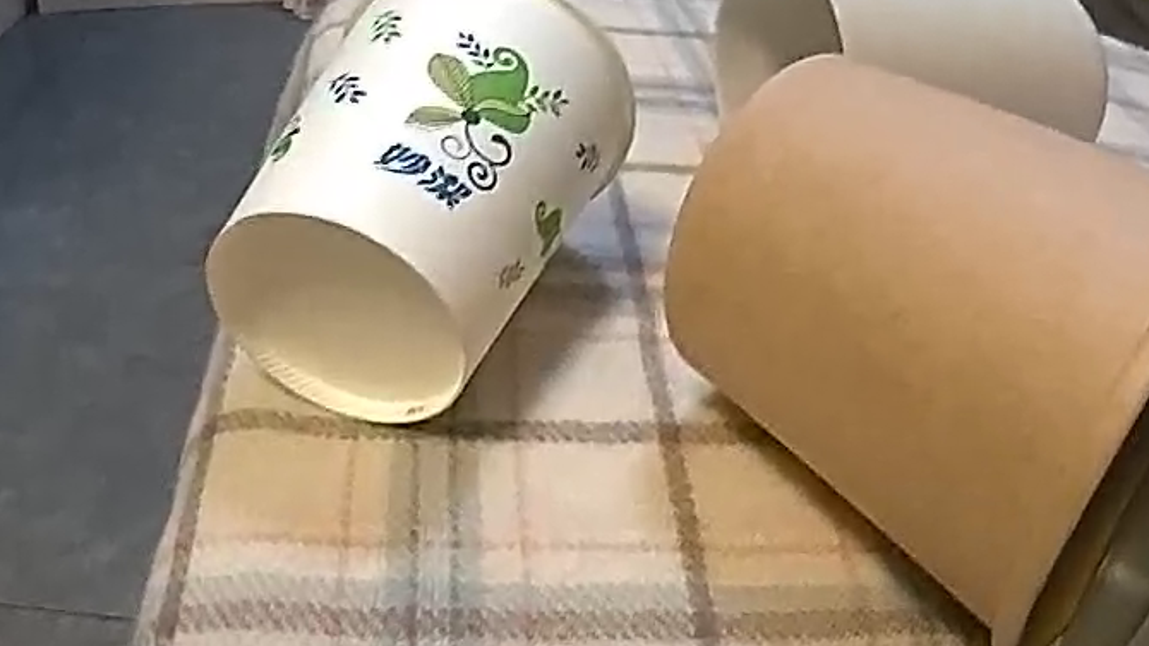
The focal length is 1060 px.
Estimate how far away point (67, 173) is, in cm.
126.3
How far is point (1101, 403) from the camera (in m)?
0.122
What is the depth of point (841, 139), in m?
0.159
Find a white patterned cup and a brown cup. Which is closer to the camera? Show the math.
White patterned cup: pixel (462, 119), depth ≈ 18.5 cm
Brown cup: pixel (956, 305), depth ≈ 14.0 cm
Compare the depths: 14.0 < 18.5
Answer: brown cup
